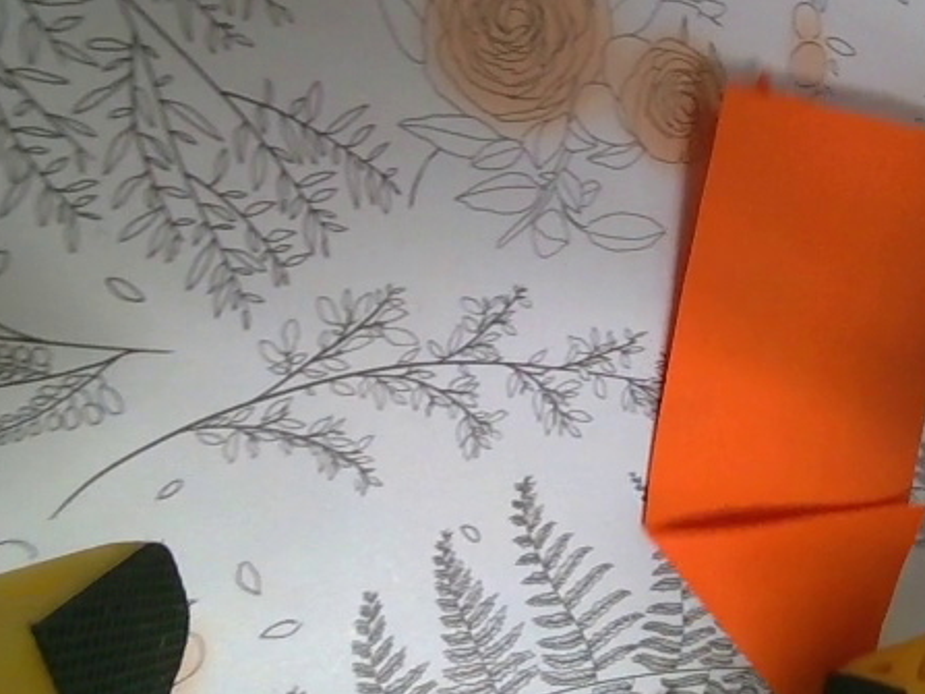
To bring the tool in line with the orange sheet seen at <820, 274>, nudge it right.
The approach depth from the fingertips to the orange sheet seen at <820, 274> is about 5 inches.
